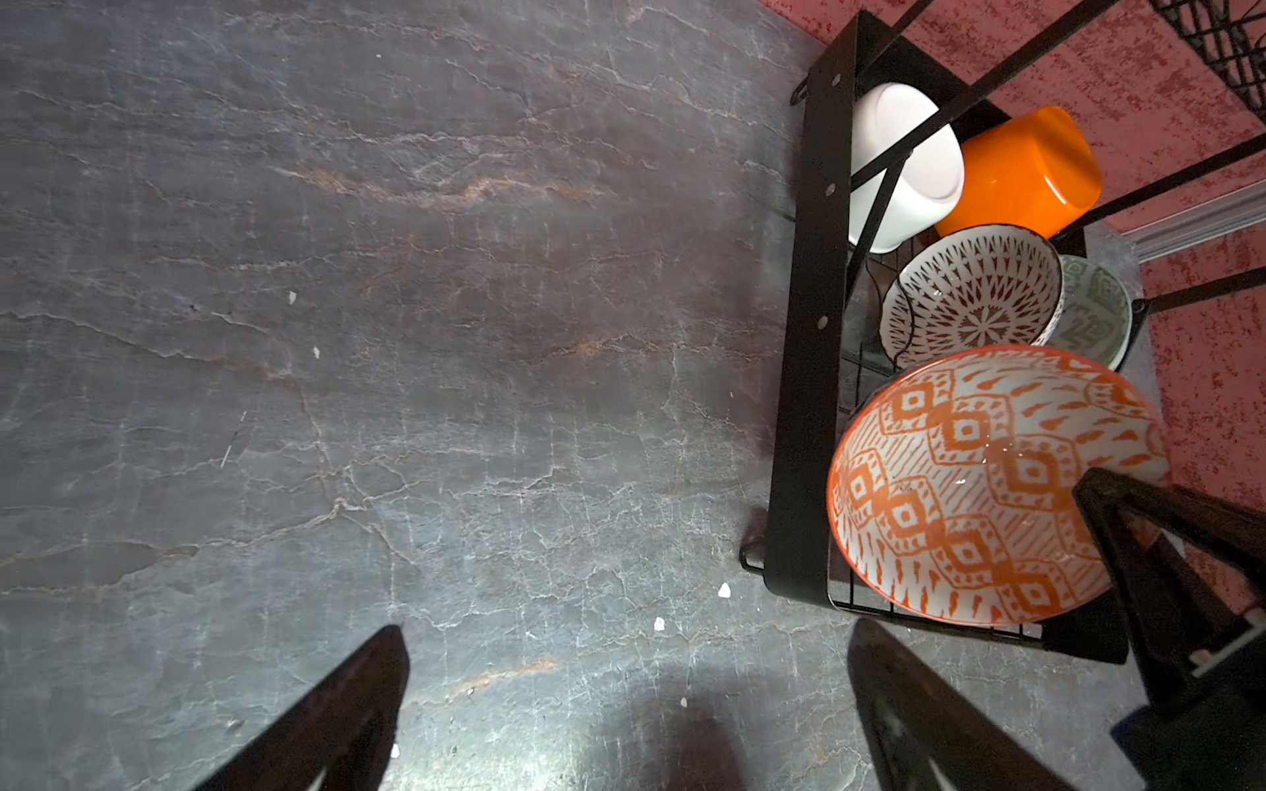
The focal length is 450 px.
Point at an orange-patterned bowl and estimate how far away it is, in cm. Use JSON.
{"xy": [964, 454], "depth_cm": 21.9}
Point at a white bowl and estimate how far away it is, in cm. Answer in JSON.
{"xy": [894, 105], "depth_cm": 31.8}
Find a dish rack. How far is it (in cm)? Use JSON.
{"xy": [798, 531], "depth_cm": 25.1}
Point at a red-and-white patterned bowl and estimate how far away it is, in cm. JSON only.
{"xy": [982, 287], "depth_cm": 34.8}
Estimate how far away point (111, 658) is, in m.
0.18
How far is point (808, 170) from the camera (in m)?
0.34
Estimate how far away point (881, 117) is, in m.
0.31
